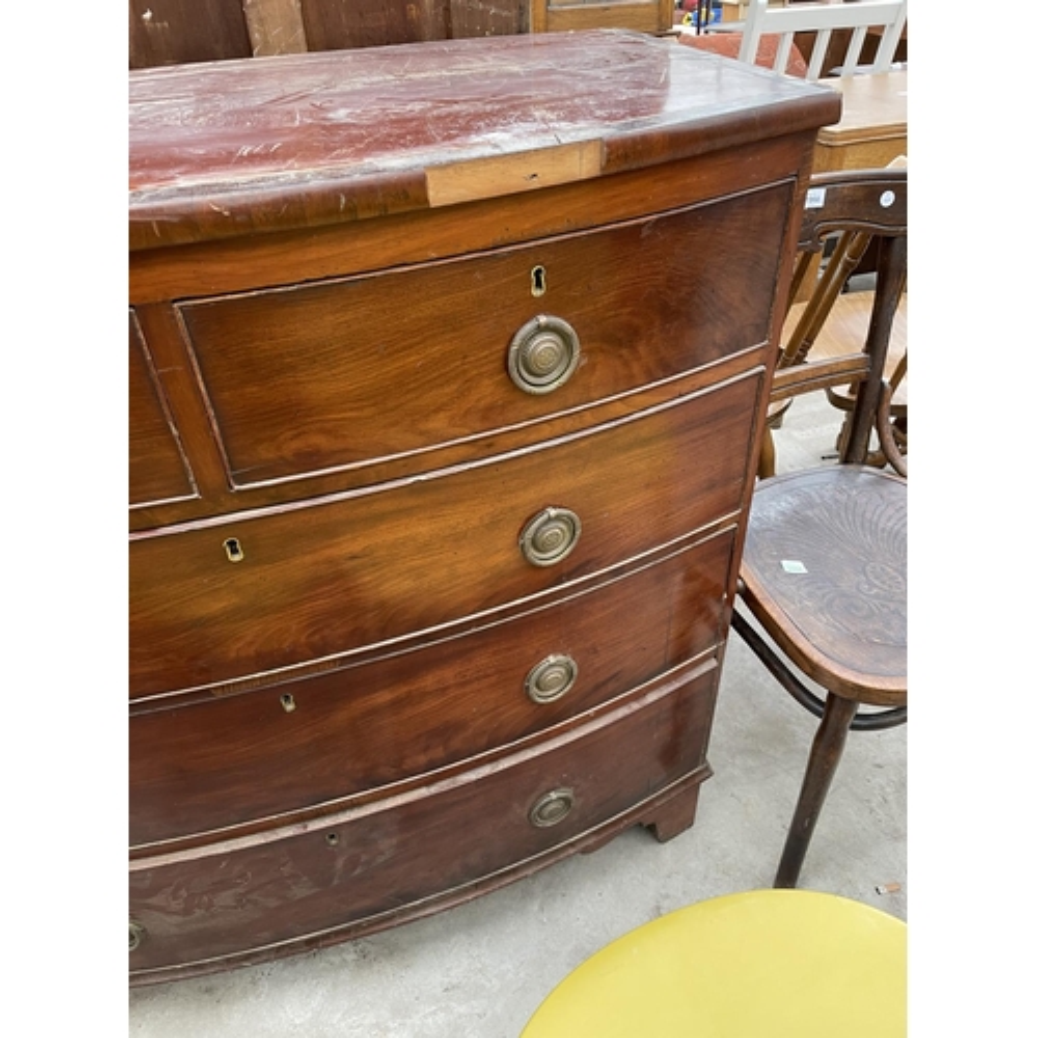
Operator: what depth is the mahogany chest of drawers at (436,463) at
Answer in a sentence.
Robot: From the viewpoint of this photo, the mahogany chest of drawers at (436,463) is 1.21 m away.
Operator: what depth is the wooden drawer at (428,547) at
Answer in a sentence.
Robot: From the viewpoint of this photo, the wooden drawer at (428,547) is 1.26 m away.
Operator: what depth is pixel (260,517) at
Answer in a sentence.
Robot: From the viewpoint of this photo, pixel (260,517) is 1.17 m away.
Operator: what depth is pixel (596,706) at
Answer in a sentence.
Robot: From the viewpoint of this photo, pixel (596,706) is 1.56 m away.
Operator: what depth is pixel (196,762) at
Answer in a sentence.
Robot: From the viewpoint of this photo, pixel (196,762) is 1.35 m away.
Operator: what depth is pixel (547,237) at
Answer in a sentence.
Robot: From the viewpoint of this photo, pixel (547,237) is 1.12 m away.
